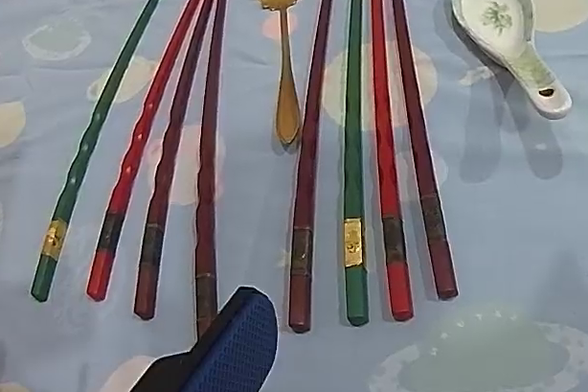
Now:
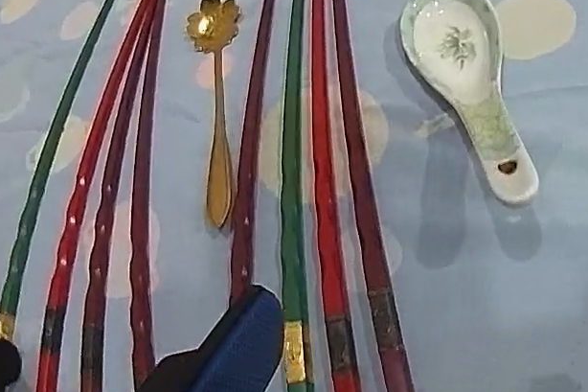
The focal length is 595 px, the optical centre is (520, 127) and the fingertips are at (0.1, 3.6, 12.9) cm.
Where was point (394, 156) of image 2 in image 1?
[442, 97]
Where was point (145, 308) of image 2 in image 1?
[209, 212]
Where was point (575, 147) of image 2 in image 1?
out of view
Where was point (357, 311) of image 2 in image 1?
[408, 213]
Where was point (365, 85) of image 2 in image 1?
[417, 43]
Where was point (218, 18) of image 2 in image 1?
out of view
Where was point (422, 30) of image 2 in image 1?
[469, 2]
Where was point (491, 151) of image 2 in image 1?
[533, 83]
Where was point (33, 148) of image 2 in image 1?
[96, 82]
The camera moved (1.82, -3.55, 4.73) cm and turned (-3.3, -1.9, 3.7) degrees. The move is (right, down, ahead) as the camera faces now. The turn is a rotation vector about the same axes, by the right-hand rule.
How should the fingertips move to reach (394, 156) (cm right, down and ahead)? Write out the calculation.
In image 1: (442, 97)
Lens distortion: small
Without the rotation = (442, 97) rotated by (3.3, 1.9, -3.7) degrees = (459, 67)
Parallax in y = 67 - 156 = -89 px
Pixels from centre = 67 - 127 = -60 px
Depth = (focal length * move down - pixels from centre * move ahead) / parallax = (595 * (-3.55) - (-60) * 4.73) / (-89) = (-2112.25 - (-283.8)) / (-89) = -1828.45 / (-89) = 20.5 cm
Right of the camera = (x - centre x) * depth / focal length = (394 - 520) * 20.5 / 595 = -4.3 cm
Down from the camera = (y - centre y) * depth / focal length = (156 - 127) * 20.5 / 595 = 1.0 cm
From the fingertips = (right, down, depth) - fingertips = (-4.3, 1.0, 20.5) - (0.1, 3.6, 12.9) = (-4.4, -2.6, 7.6) cm
If I closed now, would that point be between the fingertips? no
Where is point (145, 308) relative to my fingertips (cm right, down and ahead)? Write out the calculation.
In image 1: (209, 212)
Lens distortion: too large to triangulate
Estimated depth ~ 17.7 cm
Right of the camera ~ -13.6 cm
Down from the camera ~ 6.5 cm
From the fingertips = (right, down, depth) - fingertips = (-13.6, 6.5, 17.7) - (0.1, 3.6, 12.9) = (-13.7, 2.9, 4.8) cm
If I closed now, would that point be between the fingertips? no
